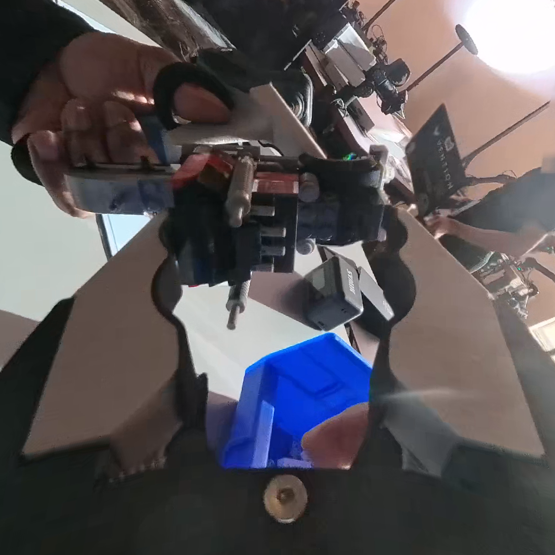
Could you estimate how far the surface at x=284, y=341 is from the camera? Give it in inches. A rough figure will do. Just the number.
15

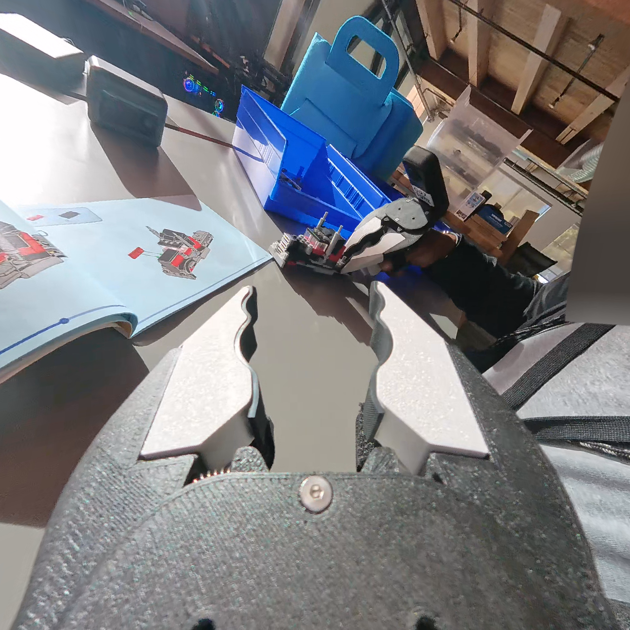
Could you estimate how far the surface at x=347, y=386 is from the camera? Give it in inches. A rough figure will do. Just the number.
10

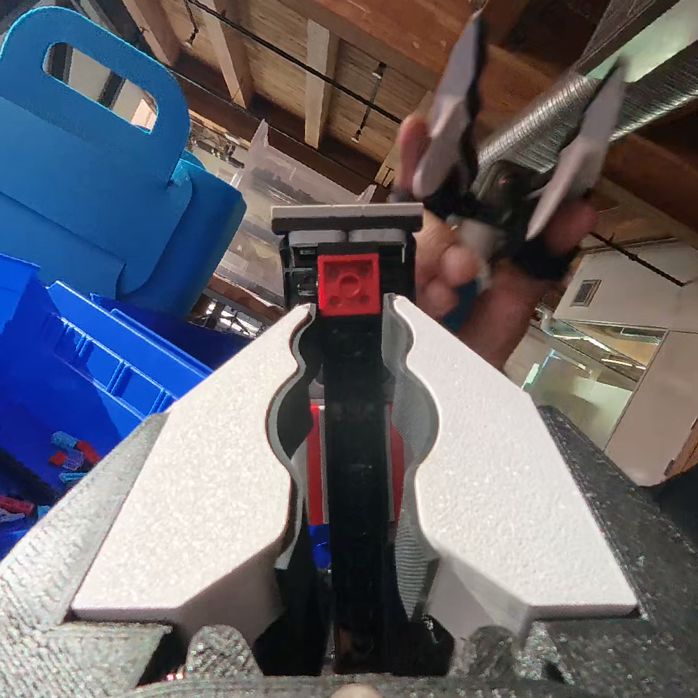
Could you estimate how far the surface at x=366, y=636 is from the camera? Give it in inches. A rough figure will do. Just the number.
5

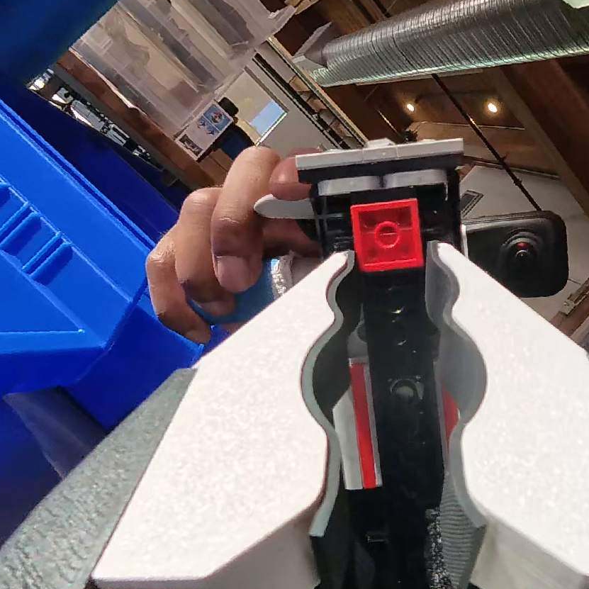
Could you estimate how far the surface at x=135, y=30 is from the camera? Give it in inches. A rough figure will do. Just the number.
64

